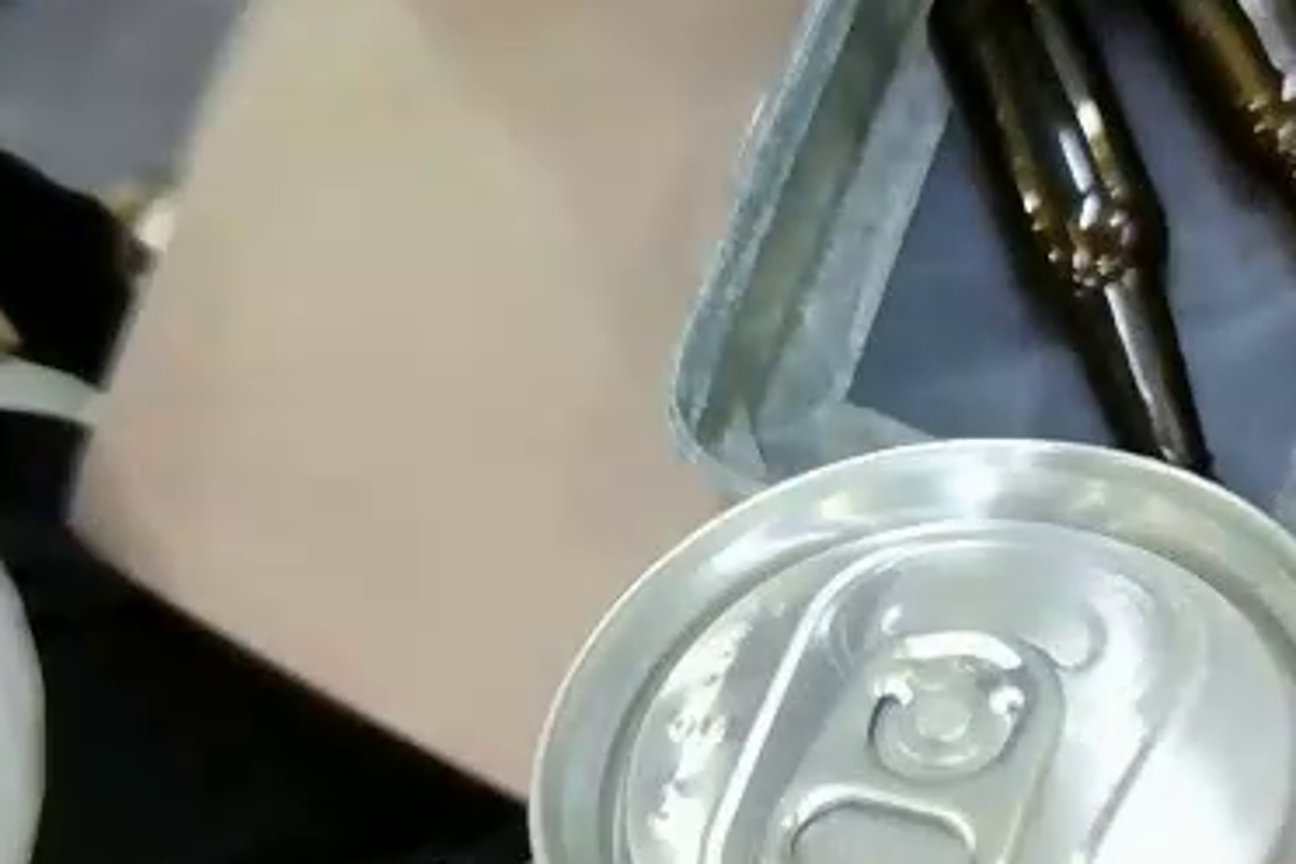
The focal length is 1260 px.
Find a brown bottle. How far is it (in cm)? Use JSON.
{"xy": [1067, 179], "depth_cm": 39.8}
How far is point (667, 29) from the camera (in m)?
0.515
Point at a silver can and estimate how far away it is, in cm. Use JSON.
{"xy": [956, 816], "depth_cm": 8.2}
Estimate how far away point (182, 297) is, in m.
0.576
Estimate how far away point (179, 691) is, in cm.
56.3
